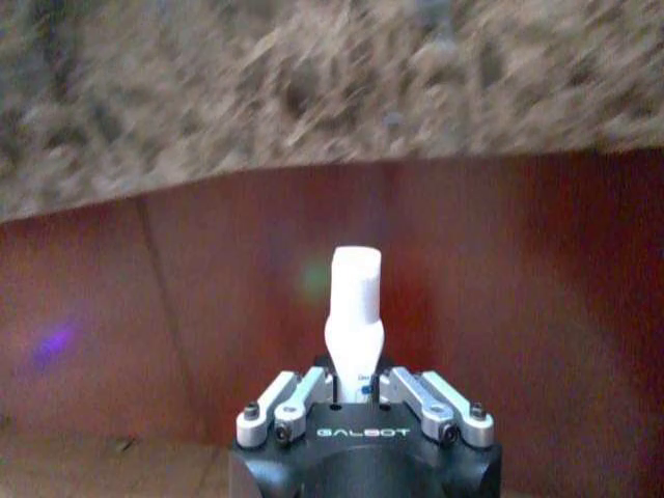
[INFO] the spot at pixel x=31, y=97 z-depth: 11 in
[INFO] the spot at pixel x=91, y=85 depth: 12 in
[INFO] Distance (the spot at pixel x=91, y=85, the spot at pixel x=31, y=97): 2 in
